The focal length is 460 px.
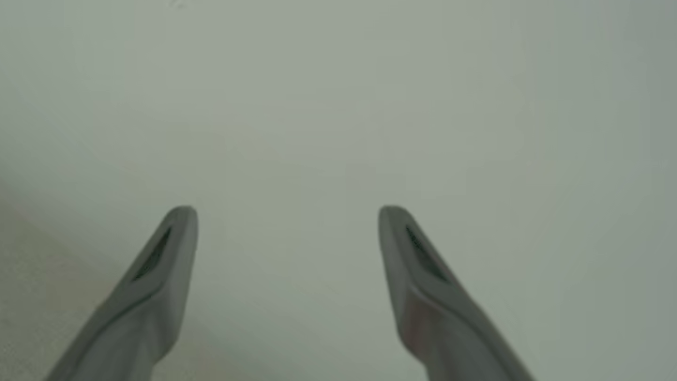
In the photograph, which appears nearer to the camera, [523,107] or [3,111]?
[523,107]

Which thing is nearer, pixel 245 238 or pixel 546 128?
pixel 546 128

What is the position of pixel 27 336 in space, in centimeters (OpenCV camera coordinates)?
(-21.8, 10.3, 29.4)

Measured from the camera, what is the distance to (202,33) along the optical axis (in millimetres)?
526

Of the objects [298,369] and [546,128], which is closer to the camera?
[546,128]

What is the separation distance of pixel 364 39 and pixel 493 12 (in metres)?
0.125

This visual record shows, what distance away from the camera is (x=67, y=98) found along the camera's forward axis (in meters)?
0.596

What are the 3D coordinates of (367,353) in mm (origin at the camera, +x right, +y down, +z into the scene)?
(34, 200, 569)

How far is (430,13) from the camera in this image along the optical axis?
1.526 ft

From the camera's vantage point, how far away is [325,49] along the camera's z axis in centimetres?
49.7

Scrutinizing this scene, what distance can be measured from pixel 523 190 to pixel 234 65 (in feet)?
1.122

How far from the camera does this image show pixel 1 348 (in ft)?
0.907

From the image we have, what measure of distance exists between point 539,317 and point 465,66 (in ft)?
0.902

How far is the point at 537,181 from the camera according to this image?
18.81 inches

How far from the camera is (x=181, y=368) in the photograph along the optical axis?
0.352 m

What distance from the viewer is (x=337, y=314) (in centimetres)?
56.8

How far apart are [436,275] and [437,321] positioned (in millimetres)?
11

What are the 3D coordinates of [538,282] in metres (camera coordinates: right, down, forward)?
(0.207, 0.096, 0.500)

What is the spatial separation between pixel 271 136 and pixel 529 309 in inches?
13.38

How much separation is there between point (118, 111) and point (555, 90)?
20.13 inches

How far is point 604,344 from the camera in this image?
498 mm
